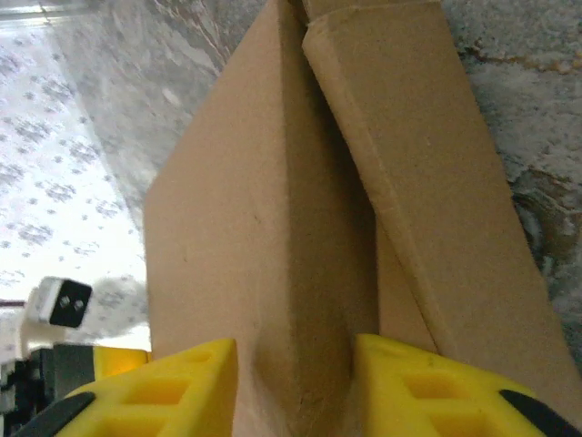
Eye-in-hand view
* **closer: the spot at (39, 216) or the spot at (214, 204):** spot at (214, 204)
* **greater camera distance (the spot at (216, 16), the spot at (221, 356)):** spot at (216, 16)
* **the spot at (3, 133)/the spot at (325, 338) closer to camera:** spot at (325, 338)
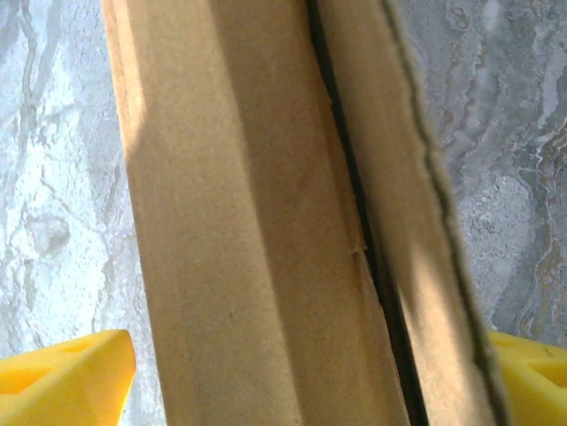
* **closer: the spot at (502, 88) or the spot at (536, 407):** spot at (536, 407)
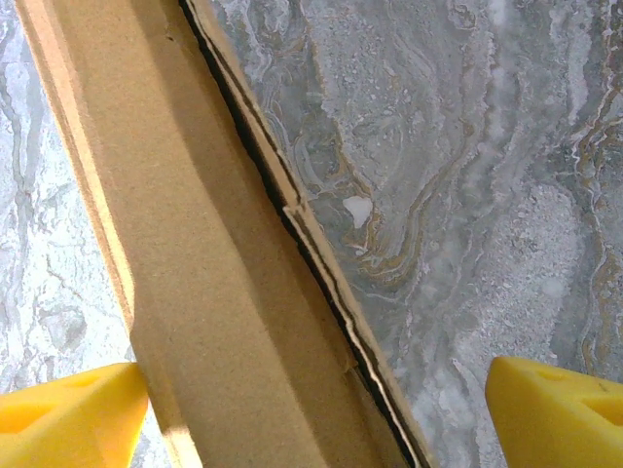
* **closer: the spot at (210, 406) or the spot at (387, 145):** spot at (210, 406)
